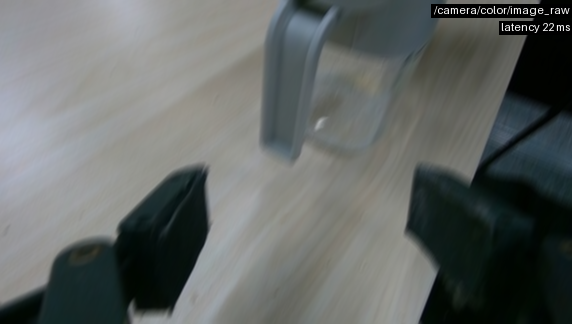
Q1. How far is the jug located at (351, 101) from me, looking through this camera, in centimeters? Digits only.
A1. 15.6

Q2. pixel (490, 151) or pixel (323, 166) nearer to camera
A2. pixel (323, 166)

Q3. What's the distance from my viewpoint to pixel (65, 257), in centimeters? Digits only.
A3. 6.1

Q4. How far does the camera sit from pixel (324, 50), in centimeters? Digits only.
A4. 13.6

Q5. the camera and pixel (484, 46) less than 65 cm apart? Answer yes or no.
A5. Yes

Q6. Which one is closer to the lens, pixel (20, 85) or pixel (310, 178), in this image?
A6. pixel (310, 178)

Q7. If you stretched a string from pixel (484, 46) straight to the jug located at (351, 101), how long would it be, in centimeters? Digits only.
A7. 22.9

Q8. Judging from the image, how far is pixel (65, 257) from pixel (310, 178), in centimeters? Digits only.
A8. 12.9

